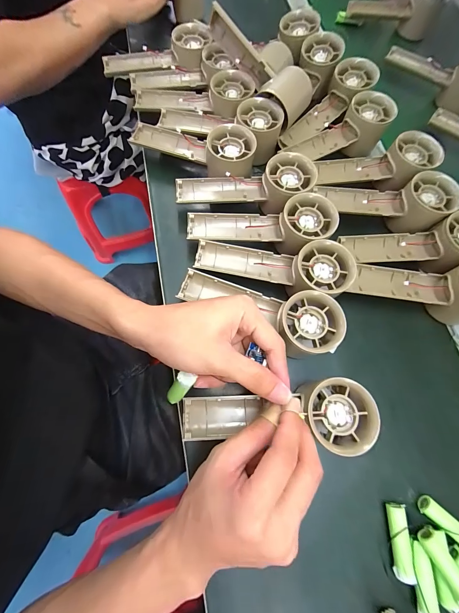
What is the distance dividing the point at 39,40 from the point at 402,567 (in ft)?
2.282

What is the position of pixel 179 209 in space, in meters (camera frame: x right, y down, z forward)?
(-0.063, -0.124, 0.334)

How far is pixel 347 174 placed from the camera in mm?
330

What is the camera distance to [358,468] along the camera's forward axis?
27.0cm

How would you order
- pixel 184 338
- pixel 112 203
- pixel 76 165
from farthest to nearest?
pixel 112 203, pixel 76 165, pixel 184 338

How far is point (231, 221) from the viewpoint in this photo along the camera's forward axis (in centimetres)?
30.4

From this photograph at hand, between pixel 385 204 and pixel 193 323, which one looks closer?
pixel 193 323

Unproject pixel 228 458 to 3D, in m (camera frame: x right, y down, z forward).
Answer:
(-0.001, 0.107, 0.197)

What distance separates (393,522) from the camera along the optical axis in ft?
0.794

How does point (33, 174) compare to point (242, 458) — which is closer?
point (242, 458)

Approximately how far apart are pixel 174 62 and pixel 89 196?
551 millimetres

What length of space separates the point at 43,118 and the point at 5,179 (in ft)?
4.534

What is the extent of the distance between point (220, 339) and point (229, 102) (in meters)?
0.314

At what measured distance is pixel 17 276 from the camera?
0.256 m

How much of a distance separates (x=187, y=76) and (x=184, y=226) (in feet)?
0.747

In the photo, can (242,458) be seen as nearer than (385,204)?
Yes

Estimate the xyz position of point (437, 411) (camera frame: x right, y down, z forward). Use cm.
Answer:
(21.1, 10.6, 28.8)

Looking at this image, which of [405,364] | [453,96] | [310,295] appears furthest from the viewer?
[453,96]

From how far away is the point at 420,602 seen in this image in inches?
9.05

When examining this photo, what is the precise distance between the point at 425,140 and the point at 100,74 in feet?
1.928

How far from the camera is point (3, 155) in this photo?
1.501 meters

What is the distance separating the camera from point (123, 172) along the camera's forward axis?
2.301ft

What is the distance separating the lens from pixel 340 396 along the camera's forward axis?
23.4 centimetres
